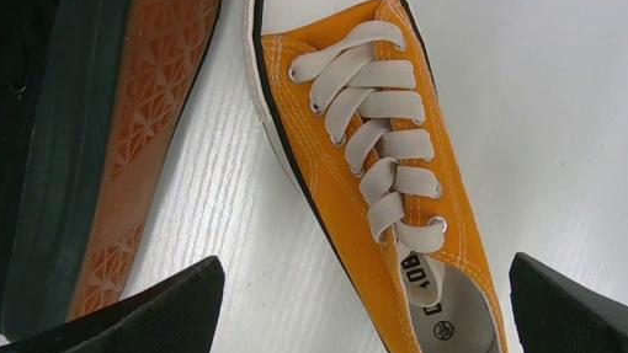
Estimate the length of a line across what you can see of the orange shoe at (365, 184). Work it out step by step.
True size: about 7.3 cm
Opposite edges: (309, 201), (455, 158)
Size in pixels = sqrt((455 - 309)^2 + (201 - 158)^2) = 152 px
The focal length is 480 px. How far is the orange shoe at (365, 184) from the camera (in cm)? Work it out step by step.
Depth = focal length * true size / size in pixels = 480 * 7.3 / 152 = 23.1 cm
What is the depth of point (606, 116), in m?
0.28
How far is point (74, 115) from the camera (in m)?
0.17
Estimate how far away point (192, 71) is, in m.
0.23
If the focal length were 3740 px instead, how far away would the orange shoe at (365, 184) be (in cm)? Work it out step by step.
Depth = focal length * true size / size in pixels = 3740 * 7.3 / 152 = 179.6 cm
